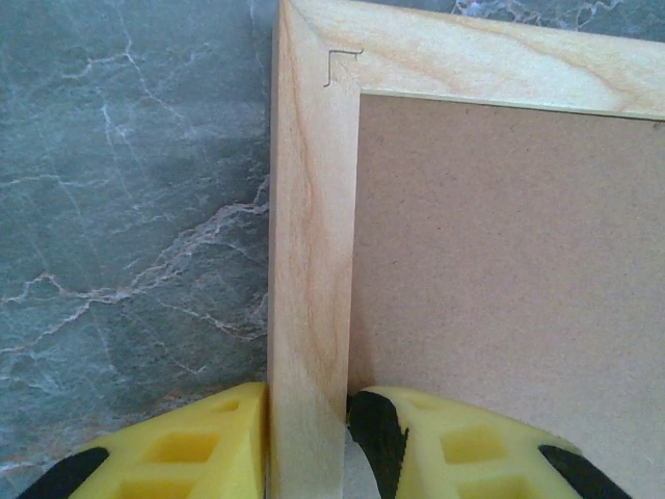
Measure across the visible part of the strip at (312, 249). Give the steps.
Actual span ~ 1.6 cm
Edges: (270, 249), (352, 250)
Apparent span = sqrt((352 - 270)**2 + (250 - 249)**2) = 82 px
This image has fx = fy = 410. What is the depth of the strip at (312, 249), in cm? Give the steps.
Distance = focal length * actual span / apparent span = 410 * 1.6 / 82 = 8.0 cm
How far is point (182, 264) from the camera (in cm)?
8.6
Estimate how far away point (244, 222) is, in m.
0.088
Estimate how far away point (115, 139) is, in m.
0.080
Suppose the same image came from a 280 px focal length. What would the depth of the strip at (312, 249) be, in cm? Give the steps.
Distance = focal length * actual span / apparent span = 280 * 1.6 / 82 = 5.5 cm
